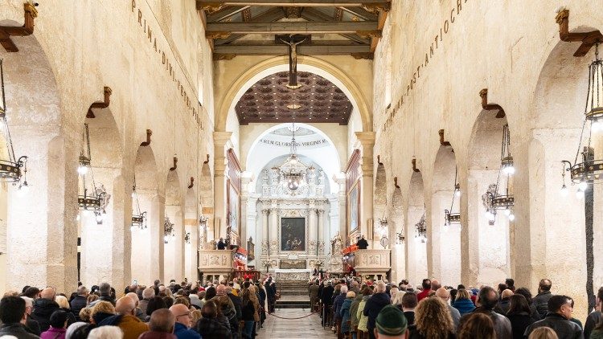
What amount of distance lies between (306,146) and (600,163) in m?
40.1

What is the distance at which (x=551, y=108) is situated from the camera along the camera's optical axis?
10297 millimetres

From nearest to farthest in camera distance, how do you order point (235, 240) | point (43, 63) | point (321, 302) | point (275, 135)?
point (43, 63) < point (321, 302) < point (235, 240) < point (275, 135)

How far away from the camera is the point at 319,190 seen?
162 feet

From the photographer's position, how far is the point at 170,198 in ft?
70.3

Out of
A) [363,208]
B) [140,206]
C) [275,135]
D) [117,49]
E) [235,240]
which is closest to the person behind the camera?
[117,49]

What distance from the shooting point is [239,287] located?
57.0ft

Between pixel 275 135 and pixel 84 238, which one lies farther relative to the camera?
pixel 275 135

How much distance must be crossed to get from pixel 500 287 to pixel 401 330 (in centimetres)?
626

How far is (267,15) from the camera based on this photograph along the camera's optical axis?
29.0 m

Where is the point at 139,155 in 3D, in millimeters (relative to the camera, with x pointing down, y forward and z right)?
(-312, 17156, -3592)

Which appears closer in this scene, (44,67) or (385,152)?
(44,67)

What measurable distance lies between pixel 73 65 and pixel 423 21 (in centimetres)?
966

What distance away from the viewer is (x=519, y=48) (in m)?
10.8

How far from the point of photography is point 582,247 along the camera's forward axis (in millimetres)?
10297

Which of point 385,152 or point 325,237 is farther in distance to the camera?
point 325,237

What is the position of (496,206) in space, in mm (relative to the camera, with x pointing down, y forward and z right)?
(588, 12445, 3136)

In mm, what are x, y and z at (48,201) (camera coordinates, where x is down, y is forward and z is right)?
(432, 10531, -3441)

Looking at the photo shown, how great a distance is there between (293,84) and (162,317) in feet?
78.9

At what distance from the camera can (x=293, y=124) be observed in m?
42.9

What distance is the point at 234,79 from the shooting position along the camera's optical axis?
1180 inches

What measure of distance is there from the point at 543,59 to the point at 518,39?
3.75 ft

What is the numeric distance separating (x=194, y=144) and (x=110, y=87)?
11.3 metres
